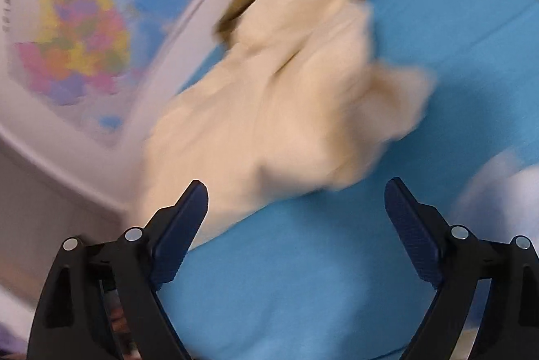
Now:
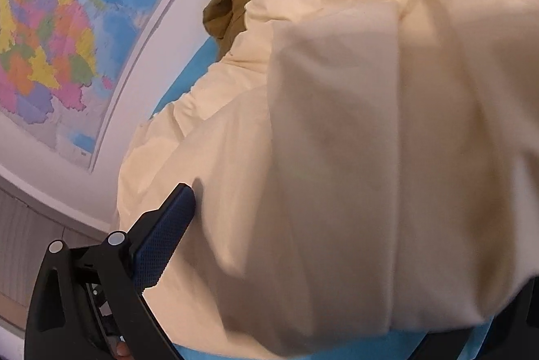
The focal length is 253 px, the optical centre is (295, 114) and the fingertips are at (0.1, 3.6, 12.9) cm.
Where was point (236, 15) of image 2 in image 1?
[234, 31]
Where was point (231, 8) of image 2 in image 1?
[230, 27]
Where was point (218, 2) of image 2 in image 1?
[223, 21]
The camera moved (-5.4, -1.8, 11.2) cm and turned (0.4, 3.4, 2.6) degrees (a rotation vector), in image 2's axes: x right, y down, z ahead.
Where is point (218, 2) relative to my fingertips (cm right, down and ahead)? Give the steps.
Match in image 1: (223, 21)
Lens distortion: significant, but it mostly cancels in the depth
Without the rotation = (223, 21) rotated by (-0.4, -3.4, -2.6) degrees = (202, 25)
Shift in y = 25 − 2 = 23 px
Pixels from centre = 25 − 114 = -89 px
Depth = (focal length × move down − pixels from centre × move ahead) ÷ shift = (253 × (-1.8) − (-89) × 11.2) ÷ 23 = (-455.4 − (-996.8)) ÷ 23 = 541.4 ÷ 23 = 23.5 cm
Right of the camera ≈ -7.9 cm
Down from the camera ≈ -11.7 cm
Offset = (right, down, depth) − fingertips = (-7.9, -11.7, 23.5) − (0.1, 3.6, 12.9) = (-8.0, -15.3, 10.6) cm
If I closed now, would that point be between the fingertips? no
